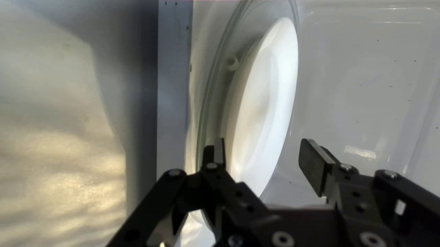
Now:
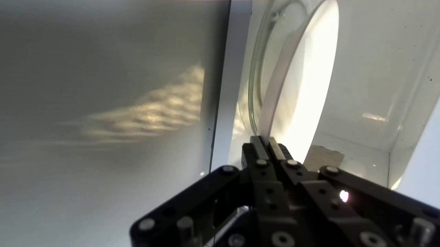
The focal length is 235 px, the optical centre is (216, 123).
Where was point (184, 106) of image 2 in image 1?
[89, 224]
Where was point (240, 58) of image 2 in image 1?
[180, 138]
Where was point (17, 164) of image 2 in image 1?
out of view
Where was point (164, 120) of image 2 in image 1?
out of view
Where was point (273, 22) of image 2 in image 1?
[231, 71]
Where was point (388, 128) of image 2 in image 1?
hidden
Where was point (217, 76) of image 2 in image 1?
[152, 155]
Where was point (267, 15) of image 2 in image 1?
[219, 67]
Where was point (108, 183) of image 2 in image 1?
out of view
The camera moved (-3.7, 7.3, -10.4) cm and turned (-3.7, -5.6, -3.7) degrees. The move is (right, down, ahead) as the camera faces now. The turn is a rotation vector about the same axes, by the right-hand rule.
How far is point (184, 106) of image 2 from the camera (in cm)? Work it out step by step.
Match in image 1: (89, 224)
Lens distortion: small
Corrected for the turn = (89, 224) rotated by (3.7, 5.6, 3.7) degrees = (115, 195)
Disparity in y = 195 - 106 = 89 px
Pixels from centre = 195 - 123 = 72 px
Depth = (focal length × move down - pixels from centre × move ahead) / disparity = (235 × 7.3 - 72 × (-10.4)) / 89 = (1715.5 - (-748.8)) / 89 = 2464.3 / 89 = 27.7 cm
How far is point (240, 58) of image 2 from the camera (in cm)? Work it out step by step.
Match in image 1: (180, 138)
Lens distortion: small
Corrected for the turn = (180, 138) rotated by (3.7, 5.6, 3.7) degrees = (203, 121)
Disparity in y = 121 - 58 = 63 px
Pixels from centre = 121 - 123 = -2 px
Depth = (focal length × move down - pixels from centre × move ahead) / disparity = (235 × 7.3 - (-2) × (-10.4)) / 63 = (1715.5 - 20.8) / 63 = 1694.7 / 63 = 26.9 cm
